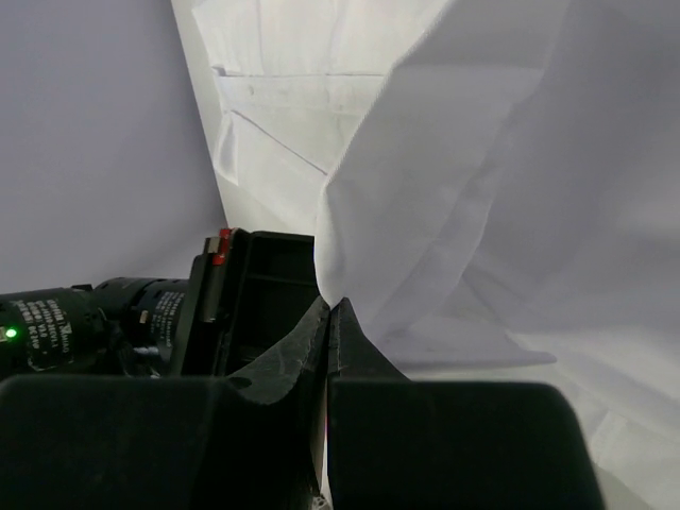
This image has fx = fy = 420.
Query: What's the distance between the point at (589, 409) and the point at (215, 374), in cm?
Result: It comes to 18.4 cm.
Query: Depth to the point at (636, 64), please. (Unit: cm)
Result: Approximately 14.1 cm.
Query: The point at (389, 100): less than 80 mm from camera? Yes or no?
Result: No.
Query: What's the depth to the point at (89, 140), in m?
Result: Its depth is about 0.686 m.
